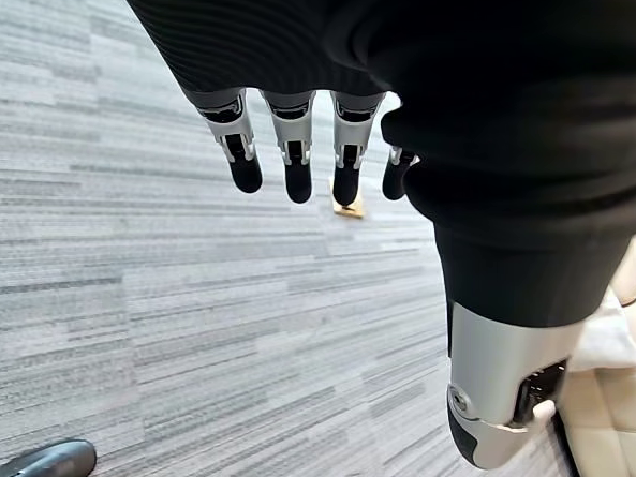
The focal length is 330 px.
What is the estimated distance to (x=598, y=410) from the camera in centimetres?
103.5

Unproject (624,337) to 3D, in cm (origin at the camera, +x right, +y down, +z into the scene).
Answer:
(88.7, 28.5, 93.0)

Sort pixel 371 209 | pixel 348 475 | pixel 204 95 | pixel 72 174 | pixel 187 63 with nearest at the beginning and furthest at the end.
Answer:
pixel 187 63, pixel 204 95, pixel 72 174, pixel 348 475, pixel 371 209

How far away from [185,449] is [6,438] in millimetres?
237

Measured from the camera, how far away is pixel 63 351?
50.0 centimetres

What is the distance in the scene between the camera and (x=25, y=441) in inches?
17.29

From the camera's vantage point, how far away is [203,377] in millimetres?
592

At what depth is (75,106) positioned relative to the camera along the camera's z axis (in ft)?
2.093

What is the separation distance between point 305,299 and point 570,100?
0.749 metres

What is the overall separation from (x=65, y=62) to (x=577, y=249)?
856mm

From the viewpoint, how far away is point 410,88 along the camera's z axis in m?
0.054

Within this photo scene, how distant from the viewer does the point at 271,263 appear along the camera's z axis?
2.470 feet

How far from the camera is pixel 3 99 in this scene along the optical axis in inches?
22.81

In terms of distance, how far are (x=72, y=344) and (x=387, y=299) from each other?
27.76 inches

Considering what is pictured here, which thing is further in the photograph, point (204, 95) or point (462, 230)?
point (204, 95)

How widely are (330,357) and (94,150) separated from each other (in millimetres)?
628

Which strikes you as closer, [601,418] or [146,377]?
[146,377]

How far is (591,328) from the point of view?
0.961m

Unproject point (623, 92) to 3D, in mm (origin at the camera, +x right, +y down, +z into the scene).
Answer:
(37, -18, 41)

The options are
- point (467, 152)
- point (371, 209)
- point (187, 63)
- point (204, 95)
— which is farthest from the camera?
point (371, 209)

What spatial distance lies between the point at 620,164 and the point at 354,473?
835 mm

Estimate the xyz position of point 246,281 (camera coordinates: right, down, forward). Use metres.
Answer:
(-0.151, 0.091, 0.703)

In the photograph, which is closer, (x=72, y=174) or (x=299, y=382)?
(x=72, y=174)
